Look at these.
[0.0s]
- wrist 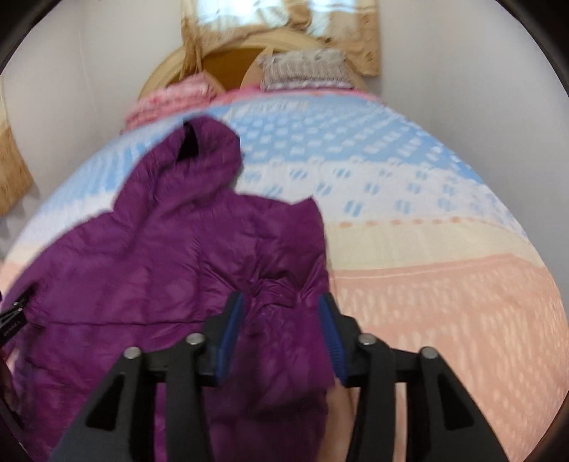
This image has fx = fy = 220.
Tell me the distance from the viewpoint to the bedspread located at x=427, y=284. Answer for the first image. That's 6.7 inches.
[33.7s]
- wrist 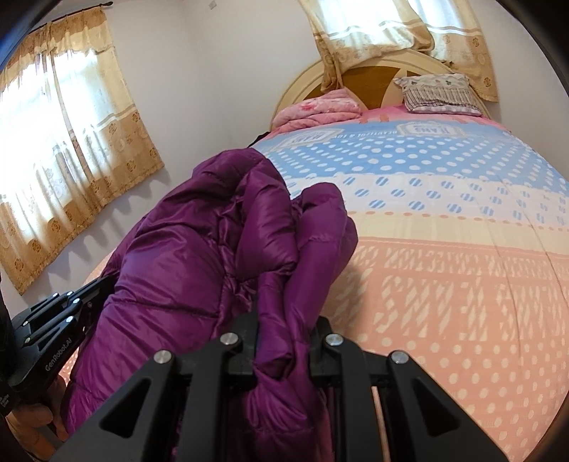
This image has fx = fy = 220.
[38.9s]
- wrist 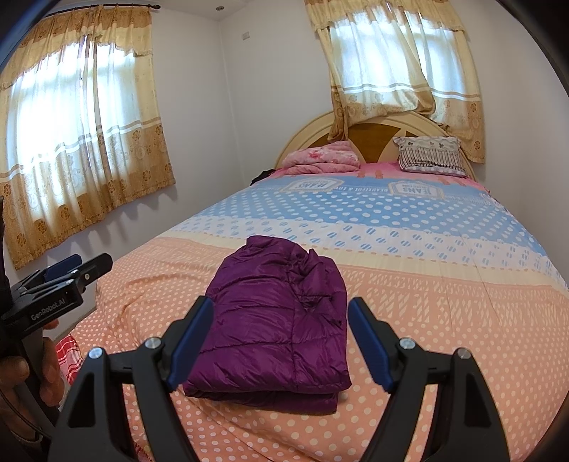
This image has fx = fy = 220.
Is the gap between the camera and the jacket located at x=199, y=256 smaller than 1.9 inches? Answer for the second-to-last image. no
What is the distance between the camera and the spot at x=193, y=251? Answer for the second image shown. Somewhere near 4.7 inches.
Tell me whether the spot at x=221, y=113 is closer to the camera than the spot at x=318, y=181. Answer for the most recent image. no
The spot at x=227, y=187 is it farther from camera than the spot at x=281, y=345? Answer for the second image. yes
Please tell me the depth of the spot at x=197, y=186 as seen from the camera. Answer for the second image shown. About 5.7 inches from the camera.
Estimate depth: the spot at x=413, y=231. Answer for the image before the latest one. I'd estimate 10.6 inches.
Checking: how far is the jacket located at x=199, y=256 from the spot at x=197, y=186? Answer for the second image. That's roughly 2.2 inches.
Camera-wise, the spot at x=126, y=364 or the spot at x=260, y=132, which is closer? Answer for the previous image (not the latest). That would be the spot at x=126, y=364.
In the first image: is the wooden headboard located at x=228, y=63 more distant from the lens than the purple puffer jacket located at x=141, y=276 yes
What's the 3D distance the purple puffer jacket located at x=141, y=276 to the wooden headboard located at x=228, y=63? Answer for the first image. Around 63.0 inches, point to point.
